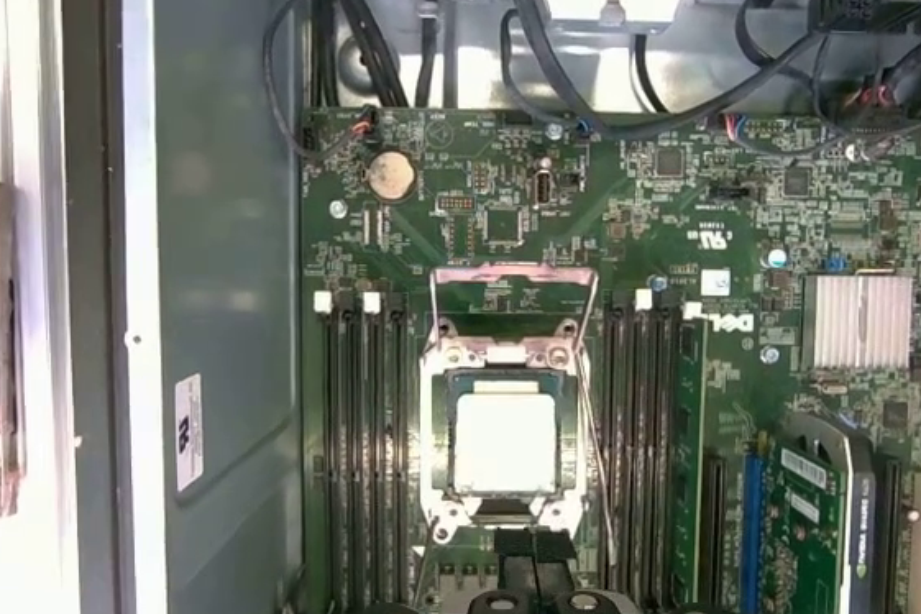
Question: Jaw opening for the heatsink seen at (856, 316)?
A: 4.7 cm
B: 3.2 cm
Answer: A

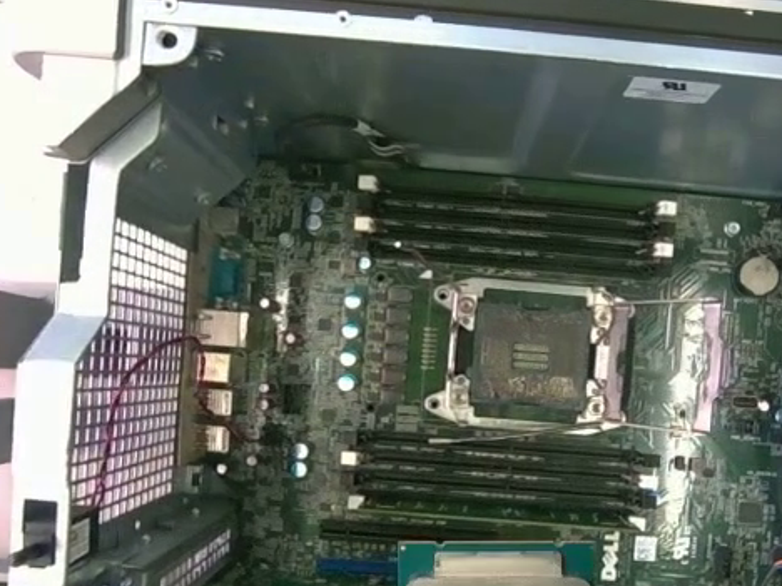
Question: Jaw opening for the processor socket seen at (535, 349)?
A: 22.7 cm
B: 14.0 cm
C: 5.4 cm
D: 8.7 cm
Answer: D

